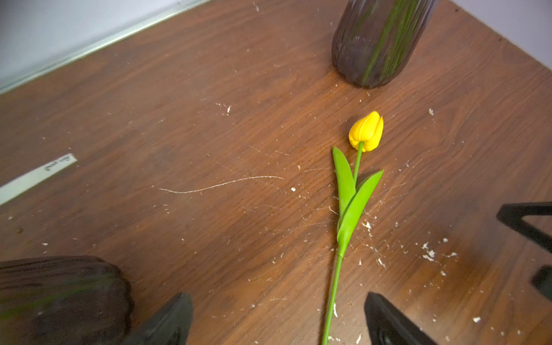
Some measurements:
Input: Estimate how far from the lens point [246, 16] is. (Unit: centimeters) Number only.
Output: 32.4
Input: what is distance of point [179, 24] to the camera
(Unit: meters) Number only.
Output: 0.312
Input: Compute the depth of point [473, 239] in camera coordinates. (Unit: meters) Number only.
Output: 0.220
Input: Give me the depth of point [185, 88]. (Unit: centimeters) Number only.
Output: 27.0
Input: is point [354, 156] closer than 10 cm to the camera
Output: No
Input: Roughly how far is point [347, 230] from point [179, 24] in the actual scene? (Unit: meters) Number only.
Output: 0.386
